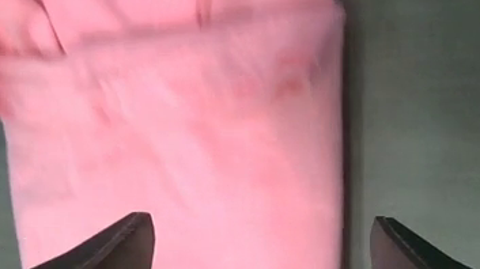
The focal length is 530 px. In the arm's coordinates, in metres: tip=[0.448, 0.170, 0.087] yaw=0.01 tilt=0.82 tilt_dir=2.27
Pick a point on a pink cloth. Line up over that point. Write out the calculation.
Pink cloth: at (147, 27)
Going straight down, the gripper lands at: (360, 170)
Offset right in the image ≈ -0.088 m
Offset up in the image ≈ 0.051 m
Image right, in the arm's axes = (cos(yaw), sin(yaw)) = (cos(0.01), sin(0.01)) = (1.000, 0.010)
Image up, in the arm's axes = (-sin(yaw), cos(yaw)) = (-0.010, 1.000)
Move = offset right · image right + offset up · image up = -0.088 · (1.000, 0.010) + 0.051 · (-0.010, 1.000) = (-0.089, 0.050) m
New position = tip + move = (0.448, 0.170) + (-0.089, 0.050) = (0.359, 0.220) m
Length of the move = √((-0.089)² + 0.050²) = 0.102 m
Lined up before moving (within 0.02 m)? 0.102 ≥ 0.02, so no
